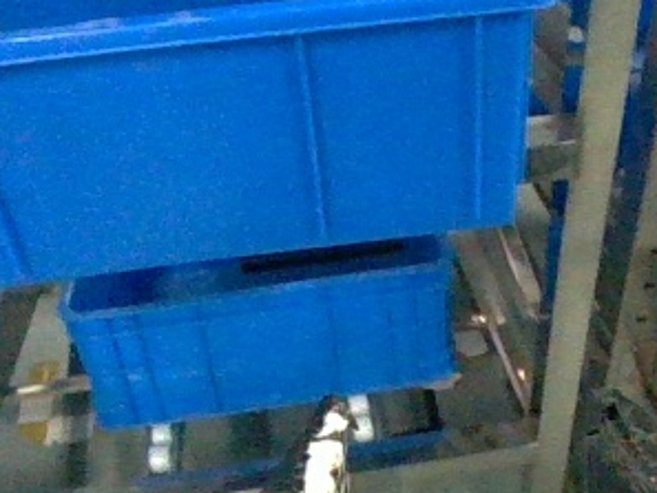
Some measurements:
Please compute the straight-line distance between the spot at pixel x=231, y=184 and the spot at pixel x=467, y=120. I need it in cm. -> 14.6 cm
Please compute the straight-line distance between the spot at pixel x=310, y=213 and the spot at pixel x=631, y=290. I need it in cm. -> 43.4 cm
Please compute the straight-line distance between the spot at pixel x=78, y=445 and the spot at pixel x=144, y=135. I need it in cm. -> 91.5 cm
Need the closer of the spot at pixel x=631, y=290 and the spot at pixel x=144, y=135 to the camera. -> the spot at pixel x=144, y=135
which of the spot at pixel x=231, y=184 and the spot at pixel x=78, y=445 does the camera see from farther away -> the spot at pixel x=78, y=445
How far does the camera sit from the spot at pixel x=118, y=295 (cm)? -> 103.8 cm
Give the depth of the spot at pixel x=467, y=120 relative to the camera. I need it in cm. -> 52.7 cm
